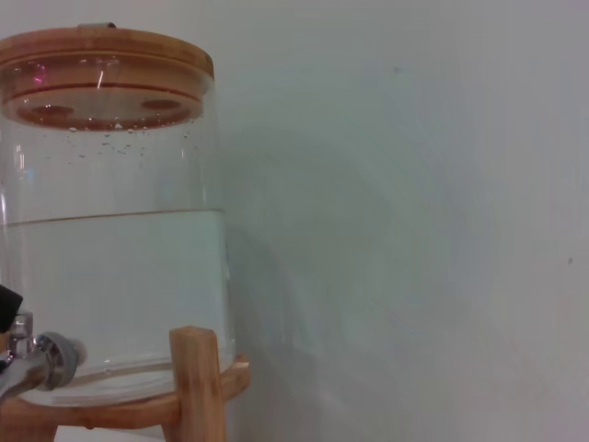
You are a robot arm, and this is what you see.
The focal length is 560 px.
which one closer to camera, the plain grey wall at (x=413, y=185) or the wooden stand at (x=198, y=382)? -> The wooden stand
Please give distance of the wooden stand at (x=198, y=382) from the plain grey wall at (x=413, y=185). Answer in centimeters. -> 22 centimeters
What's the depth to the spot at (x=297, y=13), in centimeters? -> 47 centimeters
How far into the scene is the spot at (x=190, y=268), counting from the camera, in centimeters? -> 36 centimeters
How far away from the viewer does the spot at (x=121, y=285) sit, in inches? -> 14 inches
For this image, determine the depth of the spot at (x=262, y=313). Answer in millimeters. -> 500 millimeters
